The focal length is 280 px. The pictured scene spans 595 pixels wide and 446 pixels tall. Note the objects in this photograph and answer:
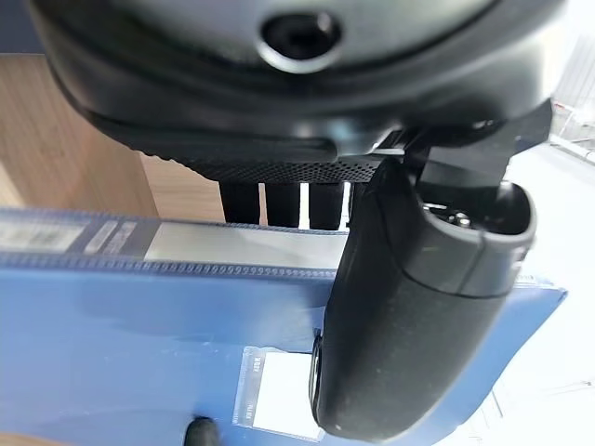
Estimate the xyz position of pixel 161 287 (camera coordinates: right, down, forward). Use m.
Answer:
(-0.054, 0.019, 0.103)

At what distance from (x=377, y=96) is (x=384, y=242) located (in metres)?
0.027

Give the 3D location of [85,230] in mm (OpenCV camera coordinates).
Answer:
(-92, -1, 116)

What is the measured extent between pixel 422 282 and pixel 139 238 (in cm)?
10.9

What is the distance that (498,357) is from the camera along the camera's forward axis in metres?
0.127

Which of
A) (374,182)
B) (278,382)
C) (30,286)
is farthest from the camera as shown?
(278,382)

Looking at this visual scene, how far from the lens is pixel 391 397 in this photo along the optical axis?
7.3 centimetres

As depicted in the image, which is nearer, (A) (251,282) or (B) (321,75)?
(B) (321,75)

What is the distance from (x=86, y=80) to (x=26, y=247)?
97mm

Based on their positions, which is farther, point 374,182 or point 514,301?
point 514,301

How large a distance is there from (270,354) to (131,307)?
5.7 cm

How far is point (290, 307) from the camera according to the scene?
0.107 meters

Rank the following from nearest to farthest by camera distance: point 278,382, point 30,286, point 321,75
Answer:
point 321,75 < point 30,286 < point 278,382

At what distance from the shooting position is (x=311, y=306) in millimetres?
106

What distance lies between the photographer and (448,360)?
6.5cm

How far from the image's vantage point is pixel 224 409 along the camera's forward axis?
142 mm

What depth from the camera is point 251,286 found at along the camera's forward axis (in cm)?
10.3

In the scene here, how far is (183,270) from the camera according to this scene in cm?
10.2

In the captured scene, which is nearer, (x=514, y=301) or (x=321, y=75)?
(x=321, y=75)

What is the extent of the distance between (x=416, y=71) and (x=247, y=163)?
0.065 meters

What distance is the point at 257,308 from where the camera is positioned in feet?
0.357

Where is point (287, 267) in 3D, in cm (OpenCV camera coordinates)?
(-0.9, 1.2, 10.5)
